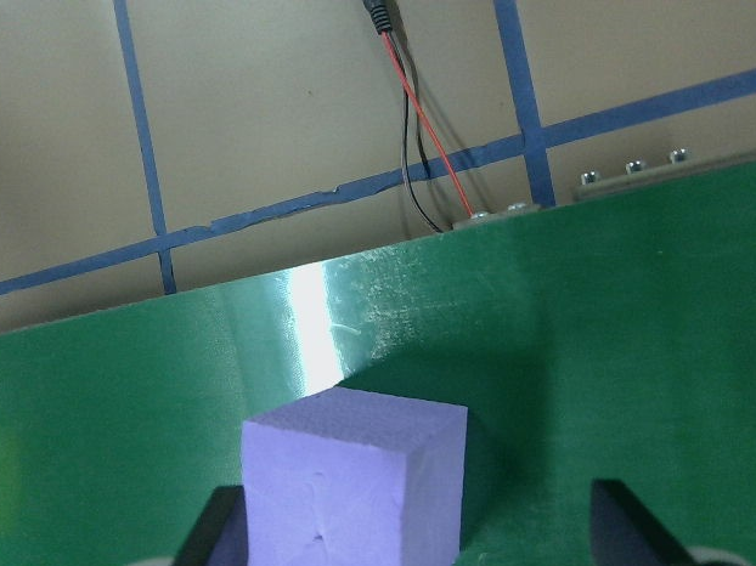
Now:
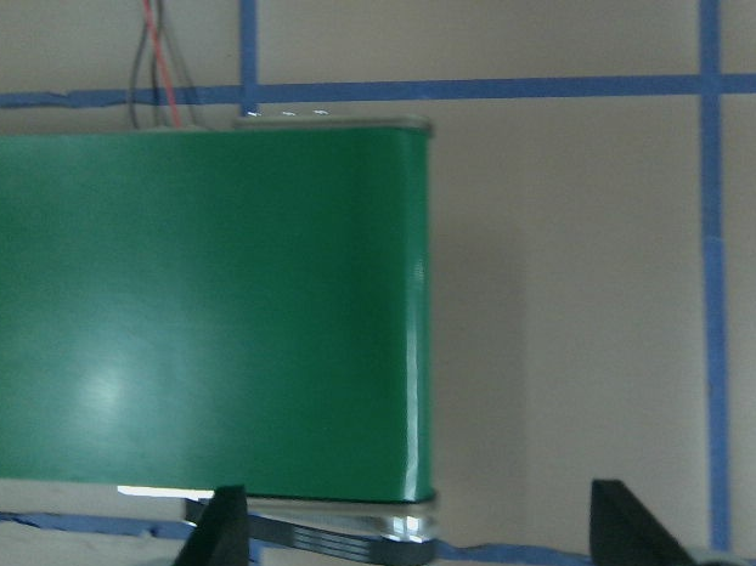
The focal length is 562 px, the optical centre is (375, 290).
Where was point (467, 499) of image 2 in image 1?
out of view
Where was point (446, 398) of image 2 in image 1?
out of view
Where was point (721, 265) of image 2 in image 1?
out of view
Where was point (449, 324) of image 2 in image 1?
out of view
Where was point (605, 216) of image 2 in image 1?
out of view
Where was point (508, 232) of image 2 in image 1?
out of view
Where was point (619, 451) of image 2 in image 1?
out of view
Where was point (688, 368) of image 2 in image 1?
out of view
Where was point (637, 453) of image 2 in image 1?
out of view
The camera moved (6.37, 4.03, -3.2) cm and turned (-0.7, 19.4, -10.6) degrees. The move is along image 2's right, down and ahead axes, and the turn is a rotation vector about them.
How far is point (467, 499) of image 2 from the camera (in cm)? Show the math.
Match in image 1: out of view, so can't triangulate
Depth by eye ≈ 29.7 cm
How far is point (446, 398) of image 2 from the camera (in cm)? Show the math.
Match in image 1: out of view, so can't triangulate
Depth by eye ≈ 29.7 cm
